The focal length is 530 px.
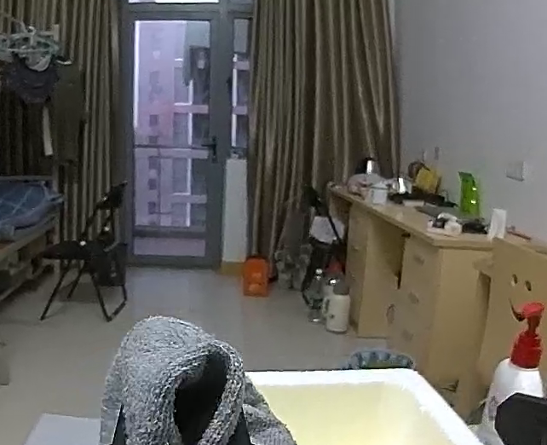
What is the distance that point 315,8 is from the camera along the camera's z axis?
371.4cm

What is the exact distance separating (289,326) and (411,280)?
3.370ft

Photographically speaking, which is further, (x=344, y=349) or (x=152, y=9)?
(x=152, y=9)

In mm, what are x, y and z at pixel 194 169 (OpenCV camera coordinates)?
(-596, -410, 3982)

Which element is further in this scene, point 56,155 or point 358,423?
point 56,155

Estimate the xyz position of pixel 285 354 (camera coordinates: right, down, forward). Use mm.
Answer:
(66, 653, 2573)

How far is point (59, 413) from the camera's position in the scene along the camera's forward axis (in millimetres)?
1800

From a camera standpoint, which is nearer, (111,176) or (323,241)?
(323,241)

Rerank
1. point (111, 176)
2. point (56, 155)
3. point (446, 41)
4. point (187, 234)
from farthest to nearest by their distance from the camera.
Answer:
1. point (187, 234)
2. point (111, 176)
3. point (56, 155)
4. point (446, 41)

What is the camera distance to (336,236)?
323.0 cm

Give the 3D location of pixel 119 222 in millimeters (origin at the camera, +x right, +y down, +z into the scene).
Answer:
(-1142, -10, 3805)

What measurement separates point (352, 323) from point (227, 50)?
2.230 metres

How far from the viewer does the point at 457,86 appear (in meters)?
2.885

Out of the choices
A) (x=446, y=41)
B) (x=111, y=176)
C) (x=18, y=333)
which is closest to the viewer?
(x=18, y=333)

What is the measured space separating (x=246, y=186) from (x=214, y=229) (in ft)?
1.370

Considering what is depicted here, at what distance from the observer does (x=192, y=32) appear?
3.841 m

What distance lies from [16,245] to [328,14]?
106.69 inches

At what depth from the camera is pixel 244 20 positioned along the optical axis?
12.602 ft

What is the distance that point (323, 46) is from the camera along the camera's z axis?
3.752 meters

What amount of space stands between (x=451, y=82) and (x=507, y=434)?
122.55 inches

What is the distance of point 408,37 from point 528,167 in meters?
1.786

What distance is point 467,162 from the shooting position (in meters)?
2.789

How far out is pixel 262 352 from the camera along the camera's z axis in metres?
2.576
